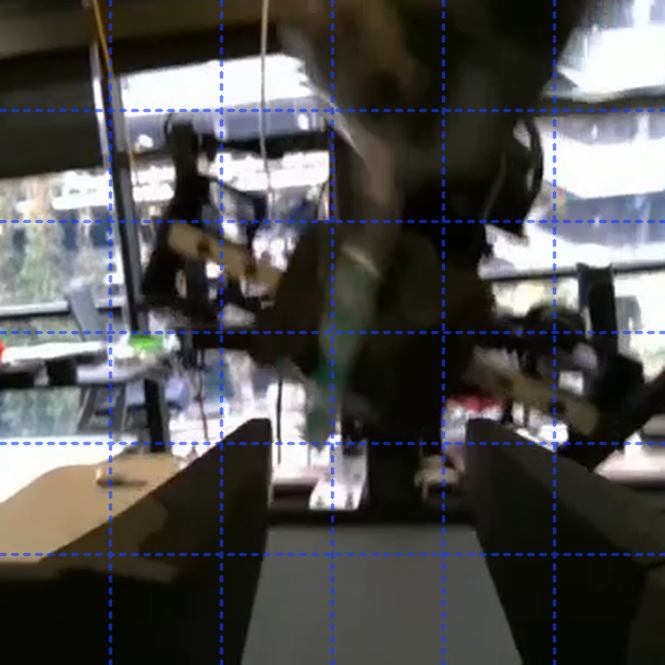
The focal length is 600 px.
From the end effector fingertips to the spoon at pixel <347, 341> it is 8.4 cm.
